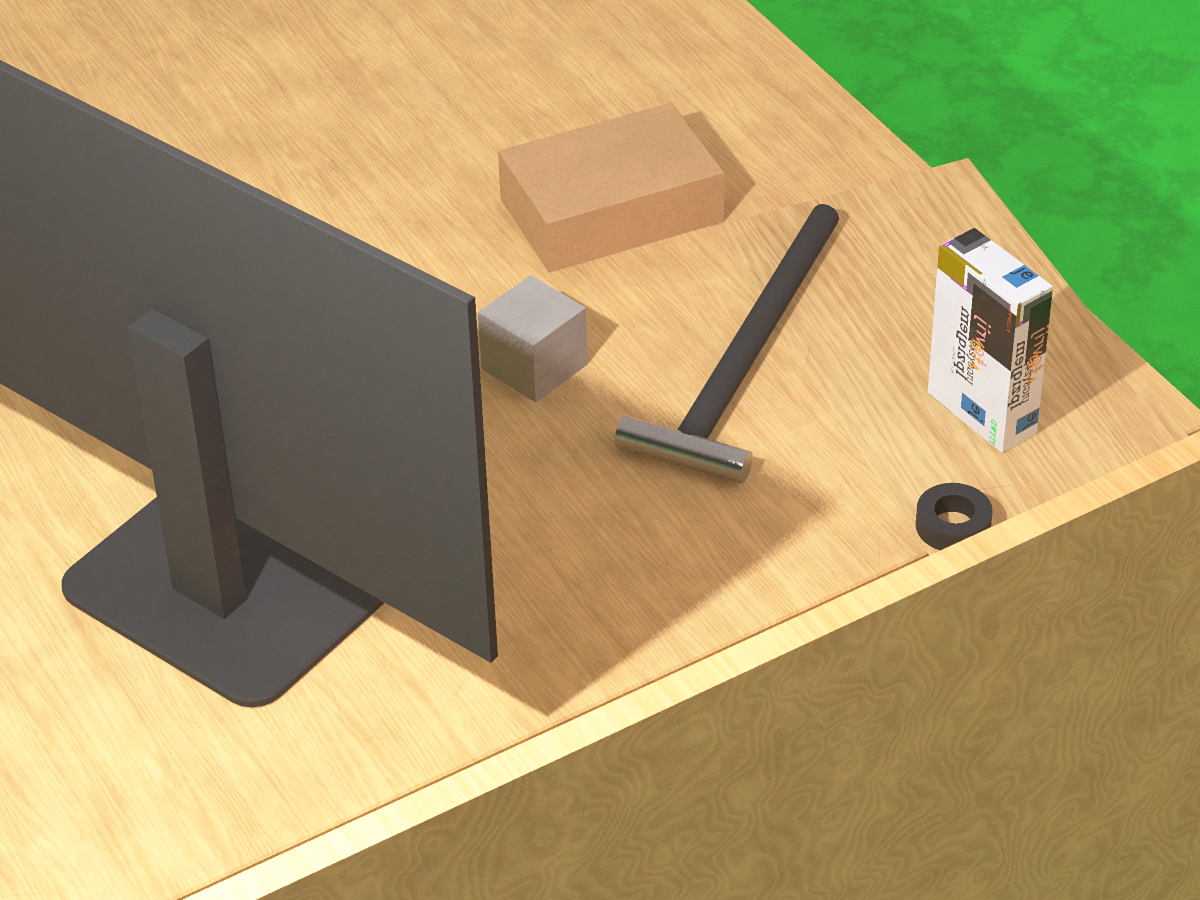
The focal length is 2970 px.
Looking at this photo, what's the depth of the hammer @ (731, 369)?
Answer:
2.45 m
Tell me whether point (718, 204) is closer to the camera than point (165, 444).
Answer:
No
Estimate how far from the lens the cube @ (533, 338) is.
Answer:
2.43 m
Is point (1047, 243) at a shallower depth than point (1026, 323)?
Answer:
No
